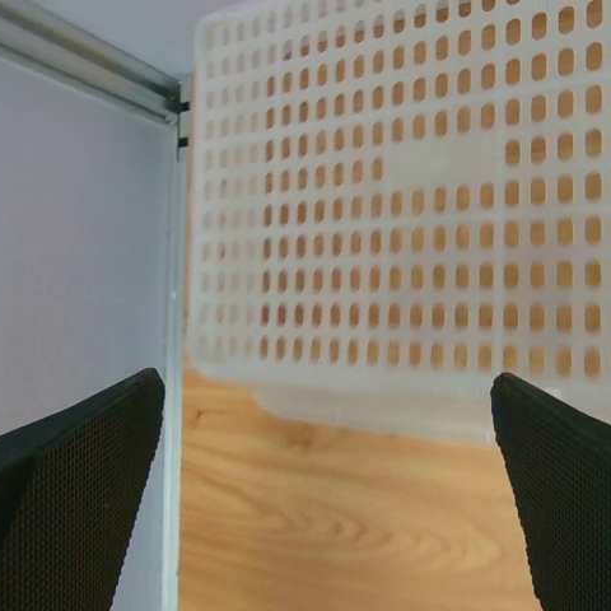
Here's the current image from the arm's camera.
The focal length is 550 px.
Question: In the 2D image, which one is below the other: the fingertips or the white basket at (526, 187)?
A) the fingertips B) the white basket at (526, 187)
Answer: A)

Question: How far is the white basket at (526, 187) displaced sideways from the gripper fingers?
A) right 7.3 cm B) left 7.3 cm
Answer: A)

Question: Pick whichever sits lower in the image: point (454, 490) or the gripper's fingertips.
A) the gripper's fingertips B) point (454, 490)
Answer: B)

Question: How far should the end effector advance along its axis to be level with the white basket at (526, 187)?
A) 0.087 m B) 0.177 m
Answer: A)

